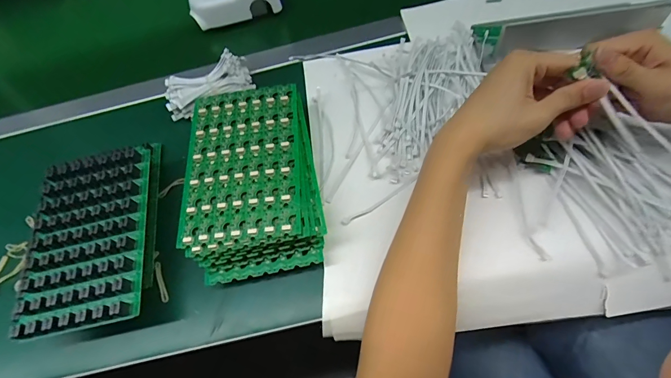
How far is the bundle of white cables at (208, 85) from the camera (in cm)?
47.2
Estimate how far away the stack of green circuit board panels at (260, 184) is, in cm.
38.6
